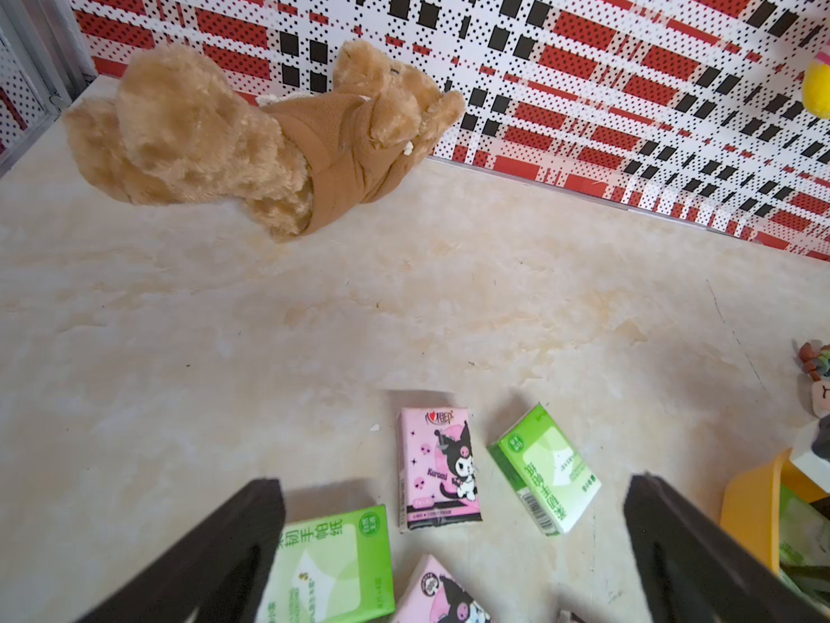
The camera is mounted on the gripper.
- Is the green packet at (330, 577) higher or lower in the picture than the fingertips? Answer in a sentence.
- The green packet at (330, 577) is lower in the picture.
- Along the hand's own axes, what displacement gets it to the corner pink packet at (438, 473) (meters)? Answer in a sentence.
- The gripper should go 0.009 meters left, 0.136 meters down and 0.112 meters forward.
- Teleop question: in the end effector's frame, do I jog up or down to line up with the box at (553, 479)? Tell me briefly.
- Move the gripper down.
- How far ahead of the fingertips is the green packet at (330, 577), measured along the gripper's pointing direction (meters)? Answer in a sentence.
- Measured along the approach axis, the fingertips are short of the green packet at (330, 577) by 0.057 meters.
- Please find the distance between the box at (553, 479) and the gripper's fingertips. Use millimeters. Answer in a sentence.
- The box at (553, 479) is located 215 millimeters from the end effector's fingertips.
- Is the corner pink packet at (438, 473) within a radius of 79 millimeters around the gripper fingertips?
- no
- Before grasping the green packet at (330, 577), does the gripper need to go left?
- yes
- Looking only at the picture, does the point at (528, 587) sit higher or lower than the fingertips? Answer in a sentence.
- In the picture, the point at (528, 587) appears lower than the fingertips.
